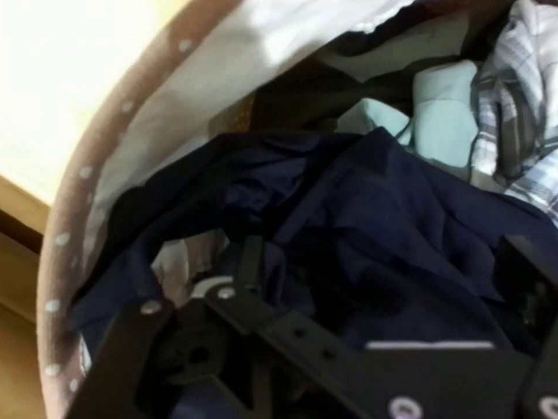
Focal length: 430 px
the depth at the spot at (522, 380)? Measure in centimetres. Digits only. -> 8.2
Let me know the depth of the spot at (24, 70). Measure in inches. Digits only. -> 24.9
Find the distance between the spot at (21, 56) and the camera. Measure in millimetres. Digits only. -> 629
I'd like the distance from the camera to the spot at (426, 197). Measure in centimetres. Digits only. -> 24.2
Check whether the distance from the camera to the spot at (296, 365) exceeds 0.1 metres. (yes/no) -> no
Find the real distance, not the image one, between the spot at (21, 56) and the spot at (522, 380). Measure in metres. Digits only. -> 0.730
